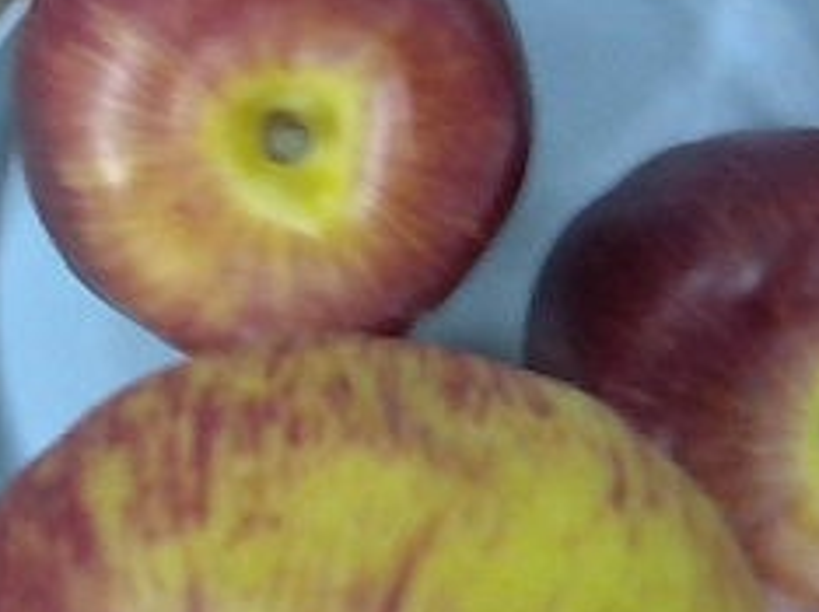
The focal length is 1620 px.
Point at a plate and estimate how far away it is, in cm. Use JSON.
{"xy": [677, 12], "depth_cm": 27.9}
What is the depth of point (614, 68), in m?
0.283
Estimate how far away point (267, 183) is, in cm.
21.8
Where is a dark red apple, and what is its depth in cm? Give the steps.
Position in the image: (274, 103)
Edges: (20, 110), (522, 65)
Span in the image = √((522 - 20)² + (110 - 65)²) = 504 px
Physical span ≈ 7.0 cm
Distance = focal length × physical span / span in the image = 1620 × 7.0 / 504 = 22.5 cm
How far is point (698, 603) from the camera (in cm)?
11.8
